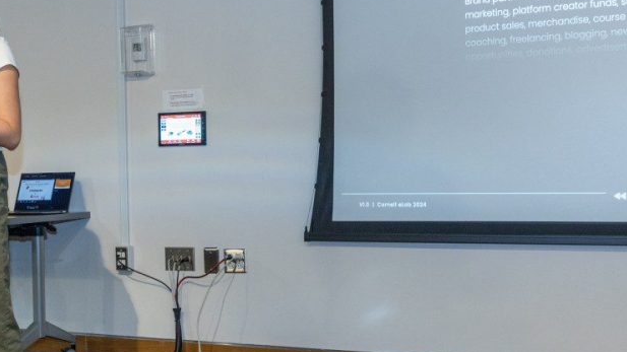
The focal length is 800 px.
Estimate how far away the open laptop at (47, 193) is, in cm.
384.4
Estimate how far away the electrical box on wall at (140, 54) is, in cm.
373.2
